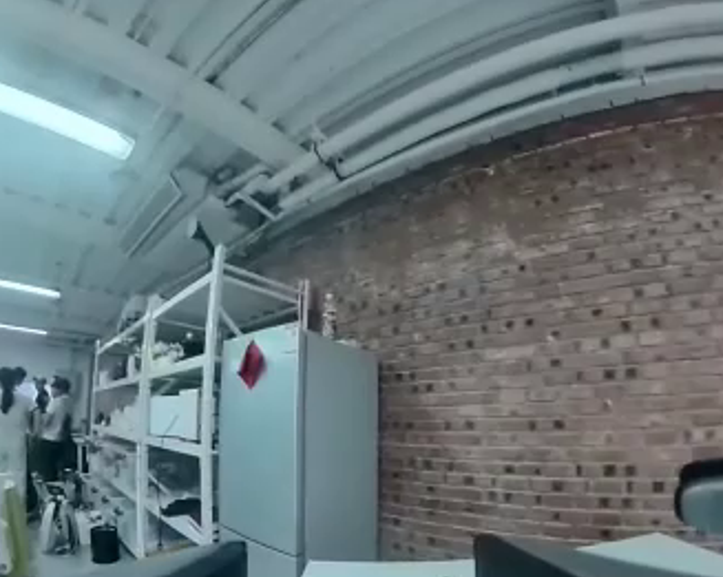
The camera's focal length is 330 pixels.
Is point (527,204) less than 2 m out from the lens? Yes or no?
Yes
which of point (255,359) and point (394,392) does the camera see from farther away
I think point (394,392).
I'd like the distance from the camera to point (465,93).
Somewhere near 1.48 m.
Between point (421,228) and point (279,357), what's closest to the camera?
Should be point (279,357).
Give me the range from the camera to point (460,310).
About 1.43 m from the camera.
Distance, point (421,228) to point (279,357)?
Just about 0.96 m.
